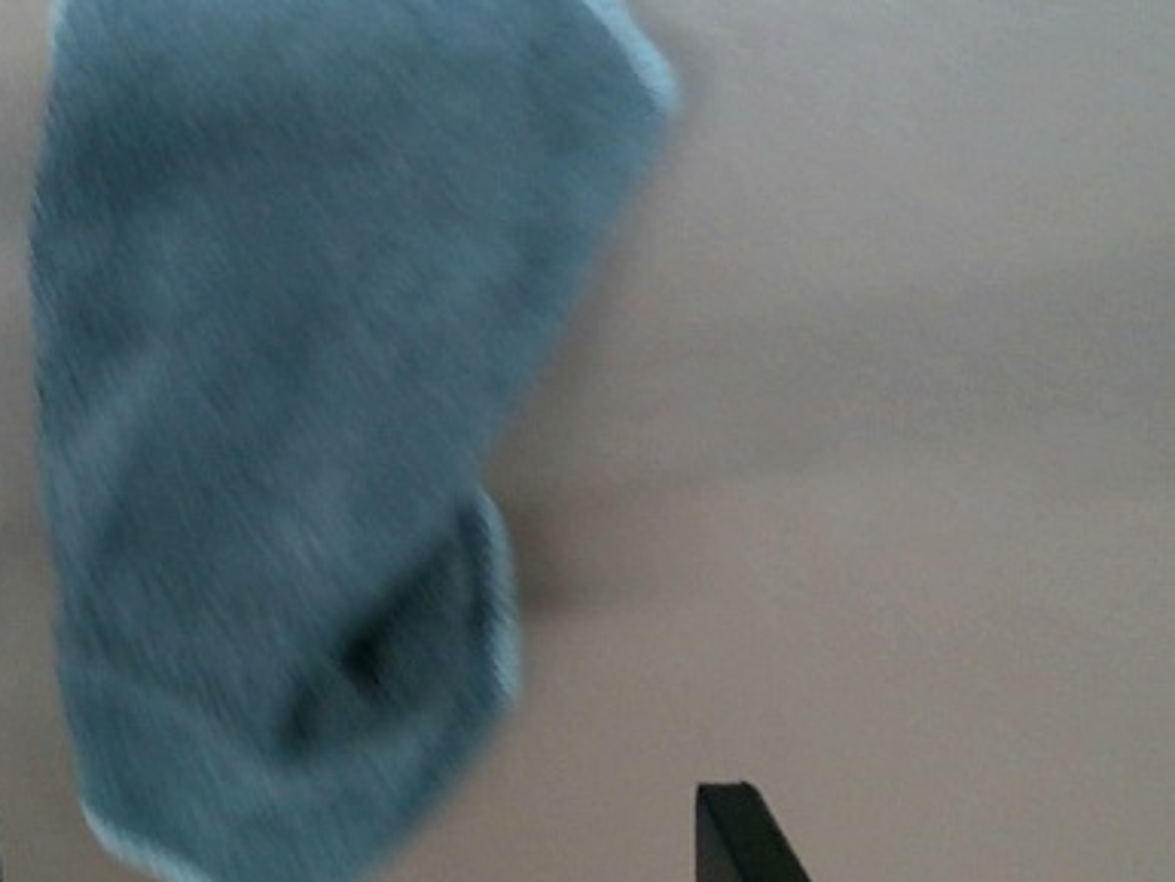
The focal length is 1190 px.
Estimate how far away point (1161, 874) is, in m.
0.277
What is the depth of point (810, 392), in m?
0.248
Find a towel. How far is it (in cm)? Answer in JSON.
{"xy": [355, 108], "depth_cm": 23.3}
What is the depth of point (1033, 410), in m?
0.246
